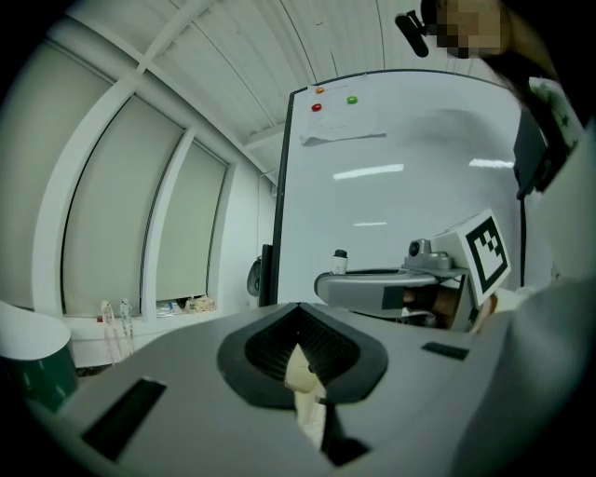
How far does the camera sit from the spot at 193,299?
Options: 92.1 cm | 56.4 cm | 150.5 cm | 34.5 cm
150.5 cm
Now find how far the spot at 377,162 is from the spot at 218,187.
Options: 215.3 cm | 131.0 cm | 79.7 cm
215.3 cm
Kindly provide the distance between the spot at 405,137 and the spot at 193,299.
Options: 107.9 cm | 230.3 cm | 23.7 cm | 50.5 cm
230.3 cm
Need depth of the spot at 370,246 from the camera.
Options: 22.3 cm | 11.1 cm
22.3 cm
